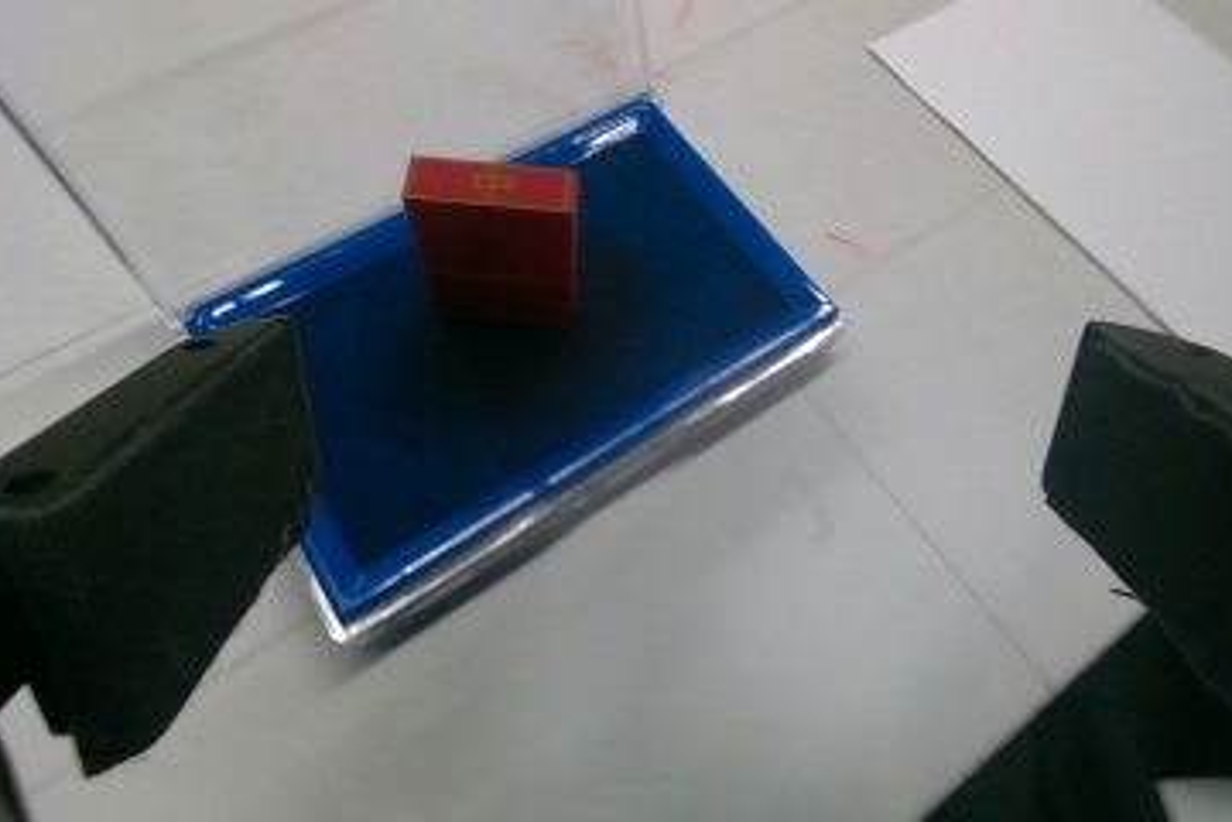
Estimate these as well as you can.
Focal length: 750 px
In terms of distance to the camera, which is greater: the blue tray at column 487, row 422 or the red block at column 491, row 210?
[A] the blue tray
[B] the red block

A

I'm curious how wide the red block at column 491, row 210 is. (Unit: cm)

3.1 cm.

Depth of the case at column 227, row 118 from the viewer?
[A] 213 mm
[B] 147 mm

A

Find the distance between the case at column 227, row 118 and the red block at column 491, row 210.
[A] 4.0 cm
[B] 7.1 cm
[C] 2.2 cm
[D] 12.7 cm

D

